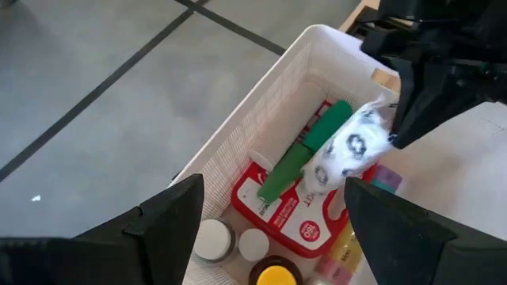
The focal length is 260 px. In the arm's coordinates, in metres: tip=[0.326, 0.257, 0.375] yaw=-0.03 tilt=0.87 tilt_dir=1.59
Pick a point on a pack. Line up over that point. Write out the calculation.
Pack: at (347, 150)
Spot straight below the gripper: (274, 258)
Offset right in the image ≈ 0.083 m
Offset up in the image ≈ 0.098 m
Image right, in the arm's axes = (cos(yaw), sin(yaw)) = (cos(-0.03), sin(-0.03)) = (1.000, -0.030)
Image up, in the arm's axes = (-sin(yaw), cos(yaw)) = (0.030, 1.000)
Move = offset right × image right + offset up × image up = 0.083 × (1.000, -0.030) + 0.098 × (0.030, 1.000) = (0.086, 0.096) m
Goal = tip + move = (0.326, 0.257) + (0.086, 0.096) = (0.412, 0.353) m
Length of the move = √(0.086² + 0.096²) = 0.129 m
Lined up before the move (within 0.02 m)? 0.129 ≥ 0.02, so no
